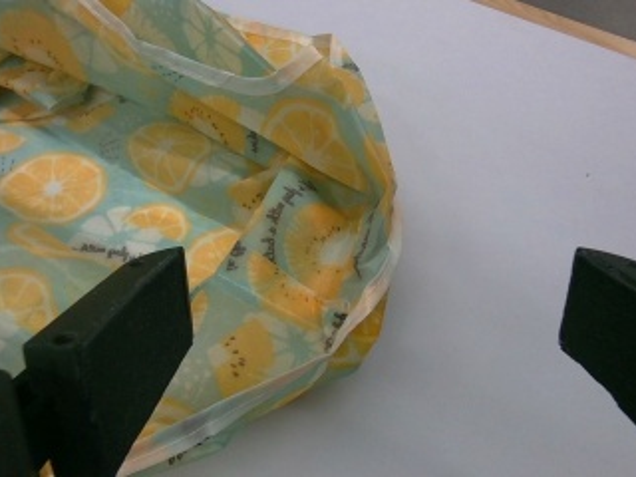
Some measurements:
What distance is the spot at (281, 20) from the camera at? A rough figure will do.
Answer:
34 cm
What distance is the bag located at (118, 179) from the camera at? A rough figure will do.
Answer:
24 cm
What distance is the spot at (154, 384) from the camera at? A rough figure will do.
Answer:
8 cm
